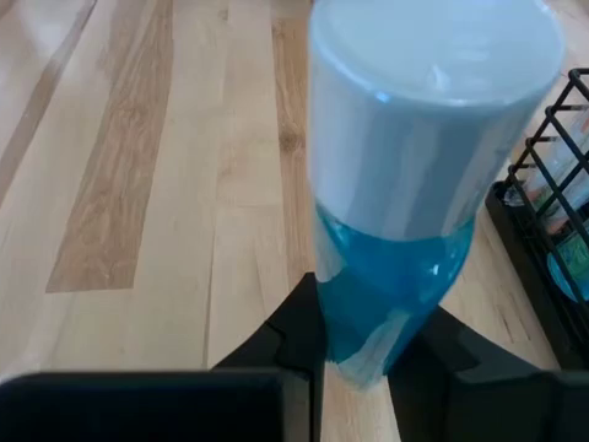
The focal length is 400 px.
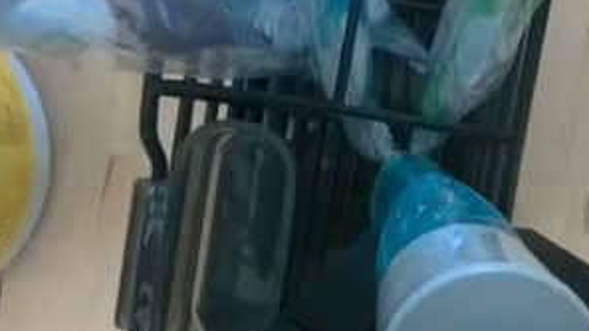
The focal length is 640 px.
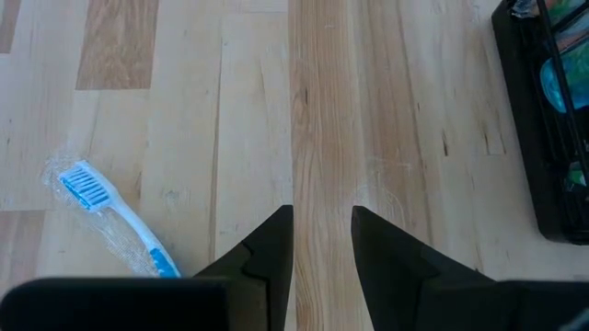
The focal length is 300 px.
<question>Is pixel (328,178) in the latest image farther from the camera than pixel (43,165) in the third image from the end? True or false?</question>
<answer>false</answer>
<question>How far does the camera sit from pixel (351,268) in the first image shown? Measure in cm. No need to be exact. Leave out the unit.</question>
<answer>6</answer>
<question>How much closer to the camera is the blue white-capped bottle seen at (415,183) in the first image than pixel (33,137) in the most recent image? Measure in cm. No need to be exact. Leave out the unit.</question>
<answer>13</answer>
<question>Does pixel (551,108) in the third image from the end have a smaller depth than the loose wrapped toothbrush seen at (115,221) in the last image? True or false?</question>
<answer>false</answer>
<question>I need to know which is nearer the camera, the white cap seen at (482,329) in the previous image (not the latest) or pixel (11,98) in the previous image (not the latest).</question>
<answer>white cap seen at (482,329) in the previous image (not the latest)</answer>
